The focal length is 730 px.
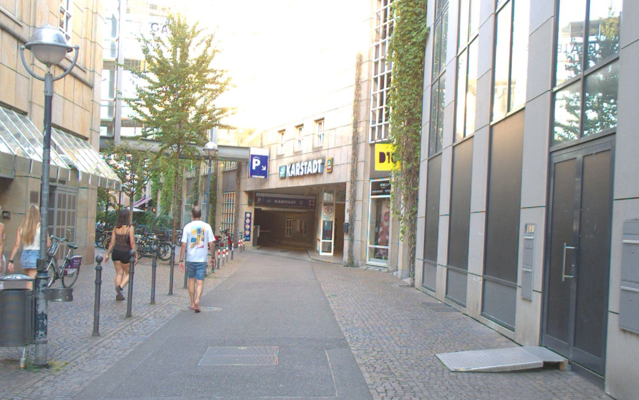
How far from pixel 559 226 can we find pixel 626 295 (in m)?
2.18

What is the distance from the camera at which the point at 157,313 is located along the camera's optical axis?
12.6 metres

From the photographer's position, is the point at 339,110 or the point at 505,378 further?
the point at 339,110

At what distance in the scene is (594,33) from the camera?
8147 millimetres

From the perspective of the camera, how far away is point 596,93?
7.96m

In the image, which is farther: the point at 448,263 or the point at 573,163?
the point at 448,263

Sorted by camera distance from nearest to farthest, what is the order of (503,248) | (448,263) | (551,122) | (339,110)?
(551,122) < (503,248) < (448,263) < (339,110)

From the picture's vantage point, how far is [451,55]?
15.9m

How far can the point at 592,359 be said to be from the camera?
25.0 ft

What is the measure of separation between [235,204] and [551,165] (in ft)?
121

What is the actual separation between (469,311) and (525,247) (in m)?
3.35

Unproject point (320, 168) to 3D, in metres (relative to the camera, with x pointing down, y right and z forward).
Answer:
(-1.32, 0.03, 32.14)

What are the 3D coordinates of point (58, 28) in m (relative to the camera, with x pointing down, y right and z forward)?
(-1.75, -2.81, 7.80)

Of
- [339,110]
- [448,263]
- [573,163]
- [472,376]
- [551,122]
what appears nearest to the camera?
[472,376]

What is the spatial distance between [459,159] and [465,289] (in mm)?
2622

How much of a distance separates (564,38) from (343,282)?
39.1 feet

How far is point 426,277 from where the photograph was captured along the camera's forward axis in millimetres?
17943

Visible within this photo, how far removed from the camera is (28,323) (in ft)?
25.4

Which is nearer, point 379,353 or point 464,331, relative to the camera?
point 379,353

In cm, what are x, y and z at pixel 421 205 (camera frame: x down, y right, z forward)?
(14, 261, 1891)

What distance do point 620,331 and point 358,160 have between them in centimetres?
2232

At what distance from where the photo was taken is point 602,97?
791cm

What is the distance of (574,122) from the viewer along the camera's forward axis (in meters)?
9.04
